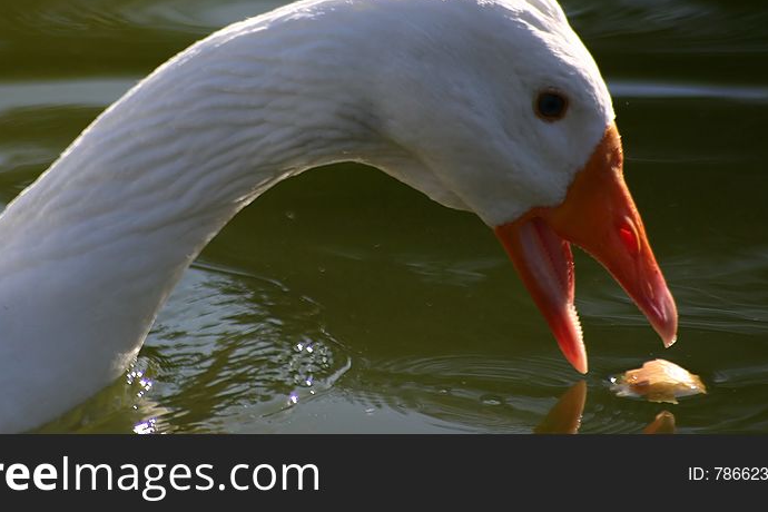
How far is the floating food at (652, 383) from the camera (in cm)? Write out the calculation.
Edge pixels: (610, 380), (705, 385)
True size: about 27.9 cm
Size in pixels = sqrt((705 - 610)^2 + (385 - 380)^2) = 95 px
Focal length: about 3160 px
Distance = focal length * true size / size in pixels = 3160 * 27.9 / 95 = 928.0 cm
